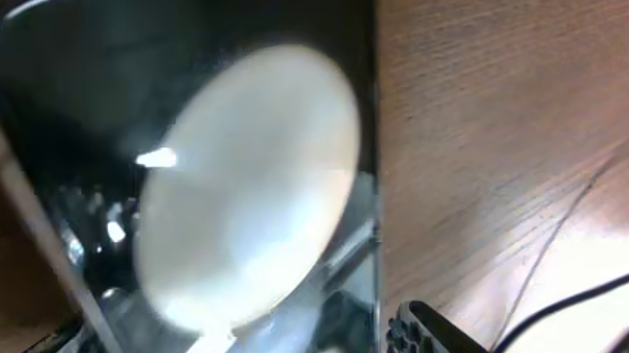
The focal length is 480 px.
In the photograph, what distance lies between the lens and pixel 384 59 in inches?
4.46

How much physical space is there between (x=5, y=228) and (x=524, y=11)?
0.144 meters

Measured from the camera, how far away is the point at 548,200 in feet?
0.729

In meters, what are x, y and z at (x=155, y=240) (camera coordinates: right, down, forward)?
(-0.026, 0.010, 0.076)

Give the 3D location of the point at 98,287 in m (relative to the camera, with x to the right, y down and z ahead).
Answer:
(-0.034, 0.017, 0.073)

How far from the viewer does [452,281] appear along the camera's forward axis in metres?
0.194

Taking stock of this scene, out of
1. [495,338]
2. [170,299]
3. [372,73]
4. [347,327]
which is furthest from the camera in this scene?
[495,338]

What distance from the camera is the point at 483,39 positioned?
5.37 inches

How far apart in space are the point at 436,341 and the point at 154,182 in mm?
51

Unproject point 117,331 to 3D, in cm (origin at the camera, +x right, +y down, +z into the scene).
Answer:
(-3.3, 2.6, 7.9)

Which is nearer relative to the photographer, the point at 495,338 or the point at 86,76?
the point at 86,76

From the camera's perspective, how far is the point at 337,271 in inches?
4.76

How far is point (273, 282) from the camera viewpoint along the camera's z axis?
3.99 inches

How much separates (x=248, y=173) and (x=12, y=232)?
40 mm

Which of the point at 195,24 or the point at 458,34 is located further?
the point at 458,34

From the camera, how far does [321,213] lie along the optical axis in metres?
0.105

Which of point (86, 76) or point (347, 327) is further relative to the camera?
point (347, 327)

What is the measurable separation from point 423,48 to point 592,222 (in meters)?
0.216

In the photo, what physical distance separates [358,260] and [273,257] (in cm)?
3.7

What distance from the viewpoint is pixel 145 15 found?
0.064 meters

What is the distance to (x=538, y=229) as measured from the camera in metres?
0.230

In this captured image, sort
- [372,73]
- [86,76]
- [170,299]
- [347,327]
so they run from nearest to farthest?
[86,76] → [170,299] → [372,73] → [347,327]

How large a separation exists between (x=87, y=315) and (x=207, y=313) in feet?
0.073
